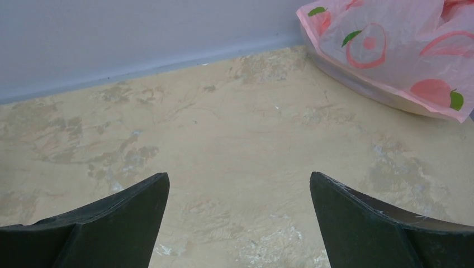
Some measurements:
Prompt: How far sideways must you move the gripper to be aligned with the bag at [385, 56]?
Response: 19.3 centimetres right

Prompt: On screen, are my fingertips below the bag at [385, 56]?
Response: yes

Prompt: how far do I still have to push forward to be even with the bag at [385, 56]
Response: 21.2 centimetres

